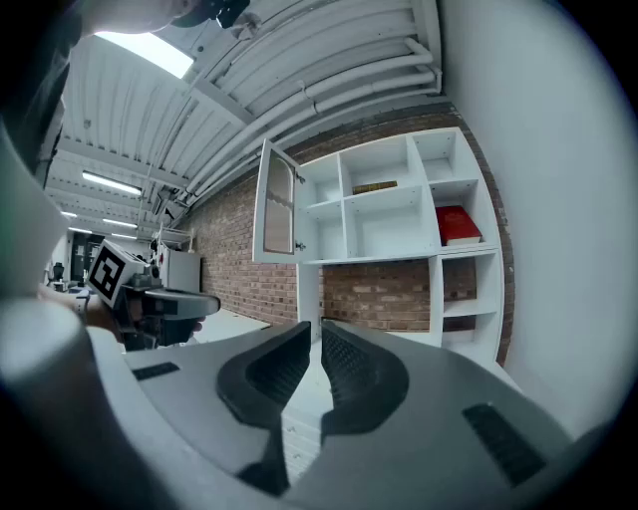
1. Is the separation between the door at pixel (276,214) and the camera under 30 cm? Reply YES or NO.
NO.
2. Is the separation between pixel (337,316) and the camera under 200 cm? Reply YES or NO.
YES.
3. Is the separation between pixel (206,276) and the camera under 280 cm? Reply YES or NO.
YES.
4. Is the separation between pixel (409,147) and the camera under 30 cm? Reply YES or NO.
NO.
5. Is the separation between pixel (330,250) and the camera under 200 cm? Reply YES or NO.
YES.
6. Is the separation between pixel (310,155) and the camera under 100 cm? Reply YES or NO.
NO.
